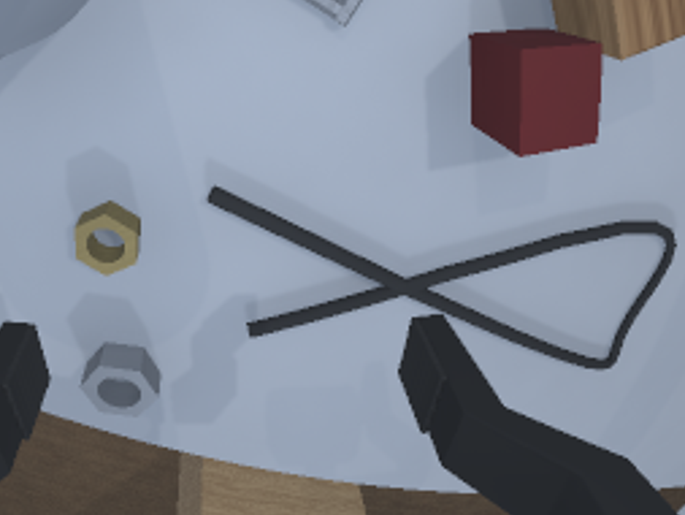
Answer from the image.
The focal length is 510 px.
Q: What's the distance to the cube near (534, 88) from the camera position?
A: 12.6 cm
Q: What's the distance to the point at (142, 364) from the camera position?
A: 16.8 cm
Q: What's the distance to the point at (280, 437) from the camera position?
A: 21.9 cm
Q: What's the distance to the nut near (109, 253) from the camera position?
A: 14.8 cm
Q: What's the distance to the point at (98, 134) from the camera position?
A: 13.2 cm
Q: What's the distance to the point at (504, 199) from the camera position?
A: 17.8 cm
